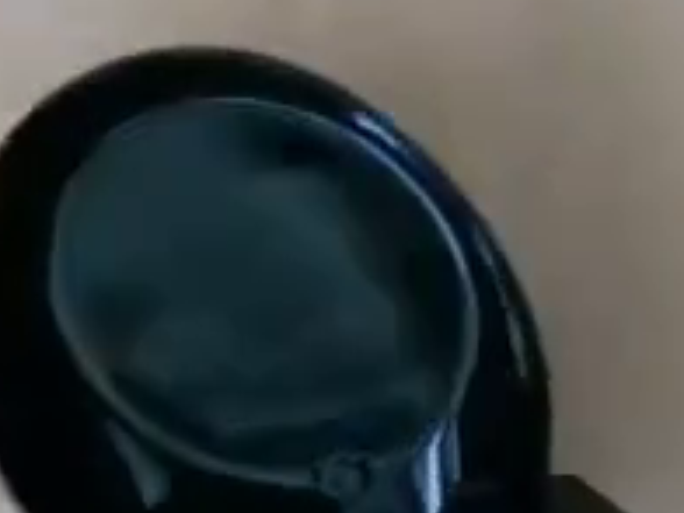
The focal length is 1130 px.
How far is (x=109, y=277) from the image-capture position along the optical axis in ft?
0.36

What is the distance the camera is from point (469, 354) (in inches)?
4.17

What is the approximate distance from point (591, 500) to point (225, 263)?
0.132 ft

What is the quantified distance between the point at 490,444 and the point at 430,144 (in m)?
0.03

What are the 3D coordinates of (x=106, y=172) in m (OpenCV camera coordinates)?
(-0.022, -0.008, 0.109)

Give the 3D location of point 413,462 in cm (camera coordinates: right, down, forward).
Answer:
(0.7, 2.0, 10.8)

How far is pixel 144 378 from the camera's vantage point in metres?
0.11

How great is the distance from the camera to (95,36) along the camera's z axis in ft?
0.35

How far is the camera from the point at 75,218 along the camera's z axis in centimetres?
11.0

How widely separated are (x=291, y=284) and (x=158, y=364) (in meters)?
0.02

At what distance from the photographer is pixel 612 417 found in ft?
0.36

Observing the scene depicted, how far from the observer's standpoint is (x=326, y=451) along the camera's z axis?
0.360 feet

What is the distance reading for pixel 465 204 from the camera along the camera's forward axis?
0.347ft

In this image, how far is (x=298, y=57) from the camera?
10.6 centimetres

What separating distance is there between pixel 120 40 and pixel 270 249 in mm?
24

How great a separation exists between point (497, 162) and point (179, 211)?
0.099ft

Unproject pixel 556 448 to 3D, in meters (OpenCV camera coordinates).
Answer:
(0.022, 0.019, 0.112)
